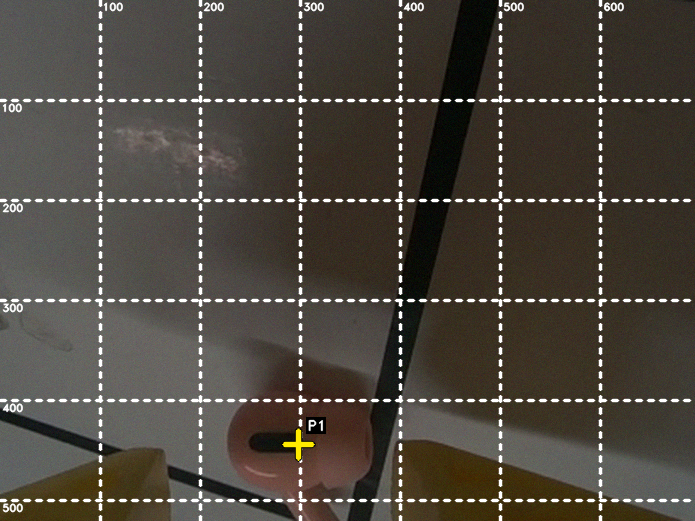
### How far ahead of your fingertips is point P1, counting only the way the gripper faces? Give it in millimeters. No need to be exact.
8 millimetres

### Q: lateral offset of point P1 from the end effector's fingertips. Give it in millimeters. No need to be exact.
right: 3 millimetres

